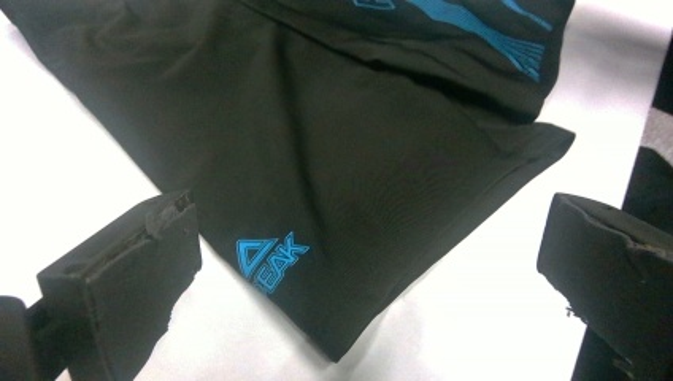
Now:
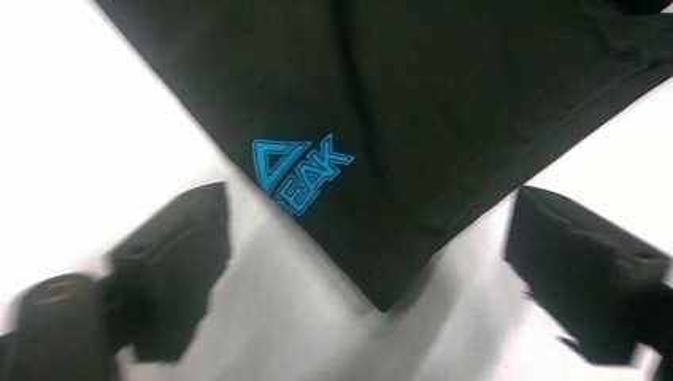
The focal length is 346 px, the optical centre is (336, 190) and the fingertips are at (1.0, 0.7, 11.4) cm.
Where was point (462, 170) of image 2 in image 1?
[393, 250]
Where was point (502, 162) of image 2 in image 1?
[423, 243]
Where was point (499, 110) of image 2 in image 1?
[418, 203]
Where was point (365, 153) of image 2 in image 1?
[318, 243]
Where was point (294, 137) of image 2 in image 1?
[266, 236]
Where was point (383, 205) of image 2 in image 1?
[333, 281]
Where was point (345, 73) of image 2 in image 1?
[302, 185]
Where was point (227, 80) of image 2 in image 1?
[217, 197]
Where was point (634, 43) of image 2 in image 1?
[517, 145]
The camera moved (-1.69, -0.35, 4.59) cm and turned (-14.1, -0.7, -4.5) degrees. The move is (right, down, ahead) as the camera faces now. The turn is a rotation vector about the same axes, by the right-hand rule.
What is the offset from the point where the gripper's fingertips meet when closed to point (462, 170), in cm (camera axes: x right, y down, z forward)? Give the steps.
Match in image 1: (393, 250)
Lens distortion: small
Corrected for the turn = (393, 250) rotated by (14.1, 0.7, 4.5) degrees = (395, 169)
Disparity in x = 395 - 462 = -67 px
Pixels from centre = 395 - 336 = 59 px
Depth = (focal length * move right - pixels from centre * move ahead) / disparity = (346 * (-1.69) - 59 * 4.59) / (-67) = (-584.74 - 270.81) / (-67) = -855.55 / (-67) = 12.8 cm
Right of the camera = (x - centre x) * depth / focal length = (462 - 336) * 12.8 / 346 = 4.7 cm
Down from the camera = (y - centre y) * depth / focal length = (170 - 190) * 12.8 / 346 = -0.7 cm
From the fingertips = (right, down, depth) - fingertips = (4.7, -0.7, 12.8) - (1.0, 0.7, 11.4) = (3.7, -1.4, 1.4) cm
Is that point where the fingertips would close? no
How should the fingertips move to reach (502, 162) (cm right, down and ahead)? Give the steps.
Match in image 1: (423, 243)
Lens distortion: small
Corrected for the turn = (423, 243) rotated by (14.1, 0.7, 4.5) degrees = (426, 164)
Disparity in x = 426 - 502 = -76 px
Pixels from centre = 426 - 336 = 90 px
Depth = (focal length * move right - pixels from centre * move ahead) / disparity = (346 * (-1.69) - 90 * 4.59) / (-76) = (-584.74 - 413.1) / (-76) = -997.84 / (-76) = 13.1 cm
Right of the camera = (x - centre x) * depth / focal length = (502 - 336) * 13.1 / 346 = 6.3 cm
Down from the camera = (y - centre y) * depth / focal length = (162 - 190) * 13.1 / 346 = -1.1 cm
From the fingertips = (right, down, depth) - fingertips = (6.3, -1.1, 13.1) - (1.0, 0.7, 11.4) = (5.3, -1.8, 1.7) cm
Is that point where the fingertips would close? no
